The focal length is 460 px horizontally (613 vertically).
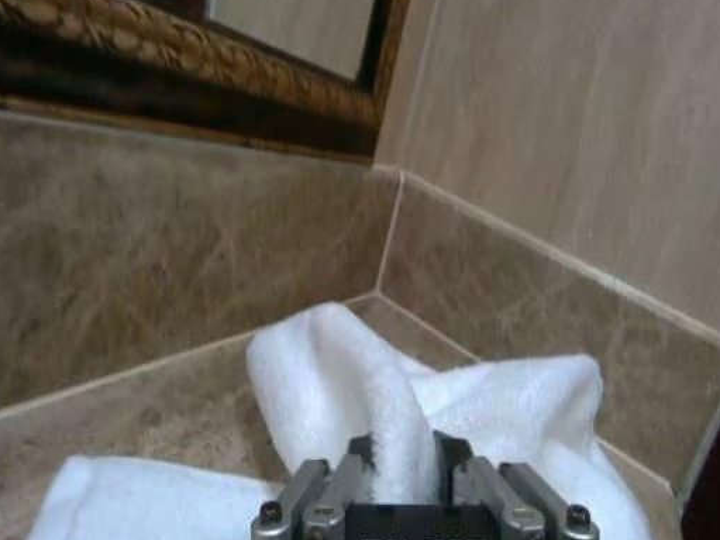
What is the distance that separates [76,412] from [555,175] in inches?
17.50

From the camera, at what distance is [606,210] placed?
1.480ft

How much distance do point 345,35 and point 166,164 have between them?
0.834ft

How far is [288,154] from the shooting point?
15.20 inches

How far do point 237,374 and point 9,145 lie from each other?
0.18m

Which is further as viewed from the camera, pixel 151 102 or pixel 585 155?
pixel 585 155

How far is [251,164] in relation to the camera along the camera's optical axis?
35.3 cm

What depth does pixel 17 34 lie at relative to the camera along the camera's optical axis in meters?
0.21

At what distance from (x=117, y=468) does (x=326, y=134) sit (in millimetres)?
260

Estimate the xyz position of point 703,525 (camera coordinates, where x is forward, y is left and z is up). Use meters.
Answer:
(0.406, -0.325, -0.181)

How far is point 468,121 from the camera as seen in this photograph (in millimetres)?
520

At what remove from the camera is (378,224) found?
1.730 ft

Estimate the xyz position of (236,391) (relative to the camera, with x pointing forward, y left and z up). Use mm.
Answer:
(338, 90, -67)

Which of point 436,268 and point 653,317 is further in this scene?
point 436,268

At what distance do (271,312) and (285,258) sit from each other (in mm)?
39

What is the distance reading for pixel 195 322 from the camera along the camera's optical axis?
0.35 m

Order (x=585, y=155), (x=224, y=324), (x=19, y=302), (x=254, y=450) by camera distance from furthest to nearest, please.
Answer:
(x=585, y=155) > (x=224, y=324) > (x=254, y=450) > (x=19, y=302)

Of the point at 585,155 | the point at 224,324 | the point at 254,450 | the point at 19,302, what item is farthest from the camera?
the point at 585,155

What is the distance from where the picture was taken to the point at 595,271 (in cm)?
45.6

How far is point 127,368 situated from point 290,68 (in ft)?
0.64

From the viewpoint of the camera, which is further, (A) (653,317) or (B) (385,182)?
(B) (385,182)

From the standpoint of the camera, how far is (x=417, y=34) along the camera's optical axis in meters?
0.53

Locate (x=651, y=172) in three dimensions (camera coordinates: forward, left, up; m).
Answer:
(0.430, -0.282, 0.071)
